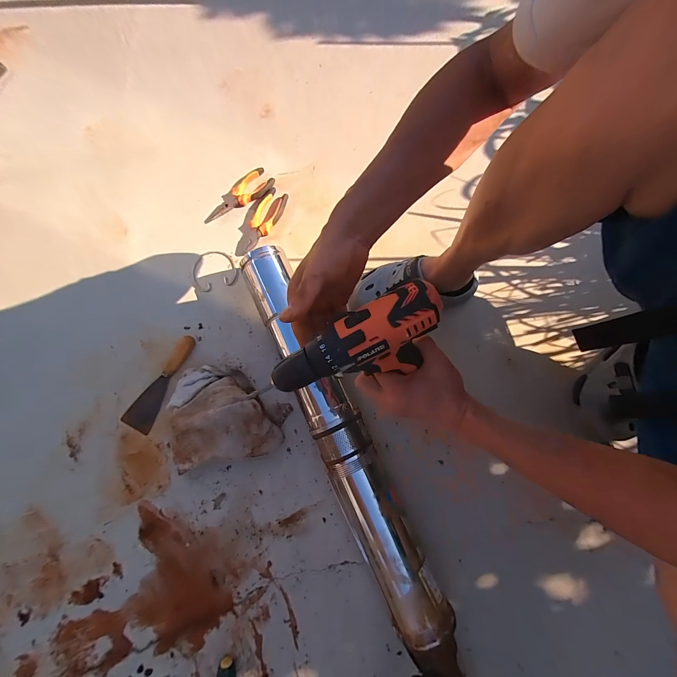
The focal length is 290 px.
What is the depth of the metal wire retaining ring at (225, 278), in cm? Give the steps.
Opposite edges: (192, 272), (239, 272)
True size parallel to the image plane ≈ 10.1 cm
Size in pixels = 239 - 192 = 47 px
Distance = focal length * true size / size in pixels = 290 * 10.1 / 47 = 62.3 cm
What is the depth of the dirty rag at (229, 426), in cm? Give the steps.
Opposite edges: (166, 408), (292, 408)
True size parallel to the image plane ≈ 22.9 cm
Size in pixels = 292 - 166 = 126 px
Distance = focal length * true size / size in pixels = 290 * 22.9 / 126 = 52.7 cm
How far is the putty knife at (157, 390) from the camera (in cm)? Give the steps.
Opposite edges: (193, 337), (132, 428)
True size parallel to the image plane ≈ 20.9 cm
Size in pixels = sqrt((193 - 132)^2 + (428 - 337)^2) = 110 px
Distance = focal length * true size / size in pixels = 290 * 20.9 / 110 = 55.1 cm
